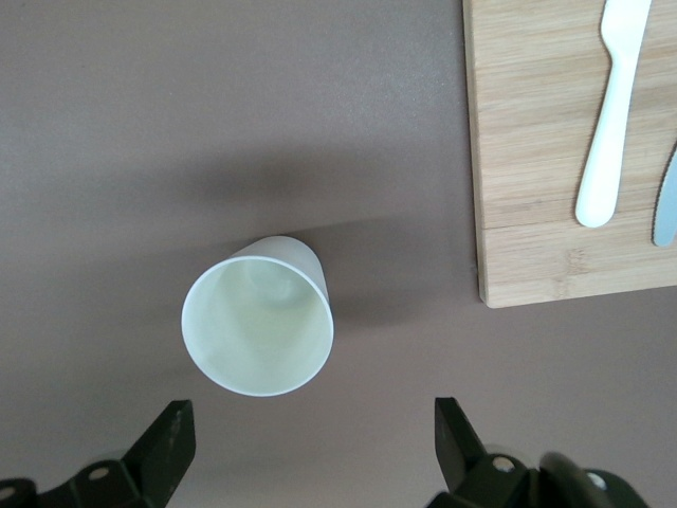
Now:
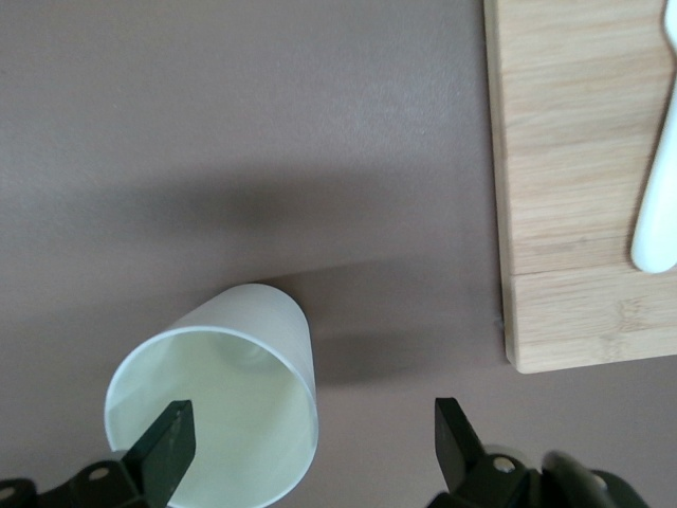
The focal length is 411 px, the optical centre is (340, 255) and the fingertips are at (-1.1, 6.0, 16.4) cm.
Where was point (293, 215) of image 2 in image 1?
[311, 182]
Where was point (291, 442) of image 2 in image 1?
[313, 349]
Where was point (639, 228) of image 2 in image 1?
[581, 191]
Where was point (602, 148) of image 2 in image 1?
[553, 129]
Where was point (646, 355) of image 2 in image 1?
[588, 293]
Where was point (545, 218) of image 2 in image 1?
[509, 184]
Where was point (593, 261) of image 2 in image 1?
[547, 218]
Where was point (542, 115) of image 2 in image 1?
[506, 102]
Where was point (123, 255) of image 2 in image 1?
[174, 213]
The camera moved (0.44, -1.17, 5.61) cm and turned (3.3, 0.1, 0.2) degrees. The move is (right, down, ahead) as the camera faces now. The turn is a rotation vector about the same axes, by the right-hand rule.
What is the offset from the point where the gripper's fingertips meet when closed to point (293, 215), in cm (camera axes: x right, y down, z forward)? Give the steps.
Same point in image 1: (311, 182)
Lens distortion: small
Corrected for the turn = (311, 182) rotated by (-3.3, -0.1, -0.2) degrees = (310, 206)
Shift in x = 310 − 293 = 17 px
Pixels from centre = 310 − 340 = -30 px
Depth = (focal length × move right − pixels from centre × move ahead) ÷ shift = (411 × 0.44 − (-30) × 5.61) ÷ 17 = (180.84 − (-168.3)) ÷ 17 = 349.14 ÷ 17 = 20.5 cm
Right of the camera = (x − centre x) × depth ÷ focal length = (293 − 340) × 20.5 ÷ 411 = -2.3 cm
Down from the camera = (y − centre y) × depth ÷ focal length = (215 − 255) × 20.5 ÷ 411 = -2.0 cm
From the fingertips = (right, down, depth) − fingertips = (-2.3, -2.0, 20.5) − (-1.1, 6.0, 16.4) = (-1.2, -8.0, 4.1) cm
Would closing now pinch that exact spot? no
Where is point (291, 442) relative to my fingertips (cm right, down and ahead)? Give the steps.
Same point in image 1: (313, 349)
Lens distortion: small
Corrected for the turn = (313, 349) rotated by (-3.3, -0.1, -0.2) degrees = (312, 374)
Shift in y = 374 − 442 = -68 px
Pixels from centre = 374 − 255 = 119 px
Depth = (focal length × move down − pixels from centre × move ahead) ÷ shift = (411 × (-1.17) − 119 × 5.61) ÷ (-68) = (-480.87 − 667.59) ÷ (-68) = -1148.46 ÷ (-68) = 16.9 cm
Right of the camera = (x − centre x) × depth ÷ focal length = (291 − 340) × 16.9 ÷ 411 = -2.0 cm
Down from the camera = (y − centre y) × depth ÷ focal length = (442 − 255) × 16.9 ÷ 411 = 7.7 cm
From the fingertips = (right, down, depth) − fingertips = (-2.0, 7.7, 16.9) − (-1.1, 6.0, 16.4) = (-0.9, 1.7, 0.5) cm
Would closing now pinch that exact spot? no
